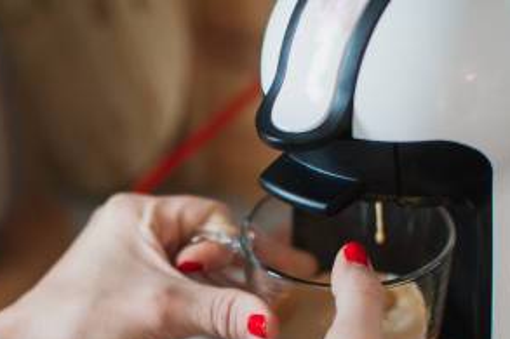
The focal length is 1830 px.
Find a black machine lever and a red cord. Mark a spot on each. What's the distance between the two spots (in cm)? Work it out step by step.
Black machine lever: pixel (310, 186), depth ≈ 71.0 cm
Red cord: pixel (199, 139), depth ≈ 105.9 cm
Gap in the image plane ≈ 6.8 cm
Depth gap = 105.9 − 71.0 = 34.9 cm
Total distance = √(gap in the image plane² + depth gap²) = √(6.8² + 34.9²) = 35.6 cm
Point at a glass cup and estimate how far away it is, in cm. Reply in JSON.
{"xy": [308, 296], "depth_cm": 76.4}
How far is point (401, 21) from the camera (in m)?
0.675
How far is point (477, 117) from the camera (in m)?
0.683
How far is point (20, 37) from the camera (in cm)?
108.0
